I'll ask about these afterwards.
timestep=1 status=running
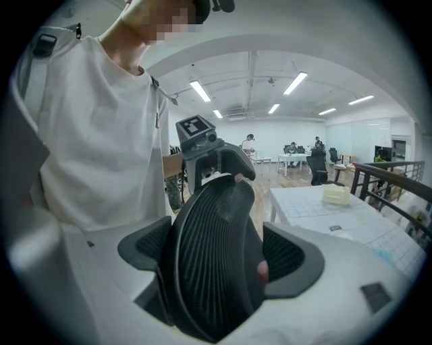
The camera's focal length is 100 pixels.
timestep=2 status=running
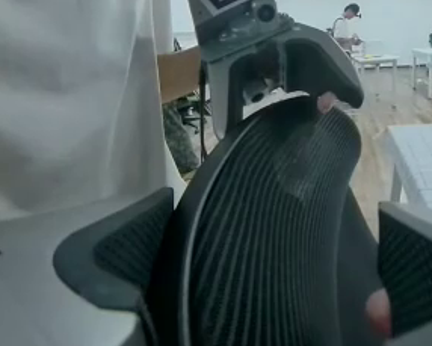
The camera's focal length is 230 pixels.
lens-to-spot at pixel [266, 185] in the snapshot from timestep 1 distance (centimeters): 285
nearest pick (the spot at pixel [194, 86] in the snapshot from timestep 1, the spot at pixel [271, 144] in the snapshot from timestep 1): spot at pixel [194, 86] in the snapshot from timestep 1
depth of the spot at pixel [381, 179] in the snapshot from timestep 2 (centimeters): 159
